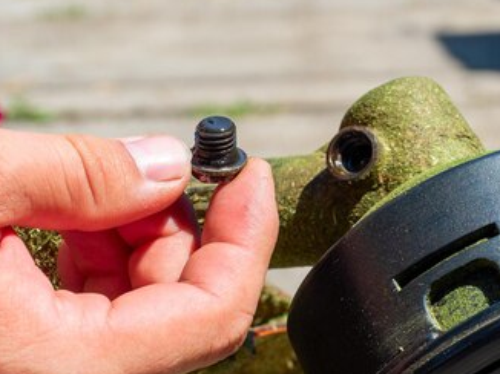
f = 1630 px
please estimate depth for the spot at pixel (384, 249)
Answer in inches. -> Roughly 15.3 in from the viewpoint.
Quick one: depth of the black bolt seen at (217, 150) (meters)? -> Maybe 0.405 m.
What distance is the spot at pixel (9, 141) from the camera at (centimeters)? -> I'd estimate 36.6 cm.
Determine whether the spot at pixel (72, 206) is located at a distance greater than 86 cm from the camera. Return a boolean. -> false
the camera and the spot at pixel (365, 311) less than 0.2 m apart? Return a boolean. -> false
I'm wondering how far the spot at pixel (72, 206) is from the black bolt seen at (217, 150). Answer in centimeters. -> I get 4.4 cm.
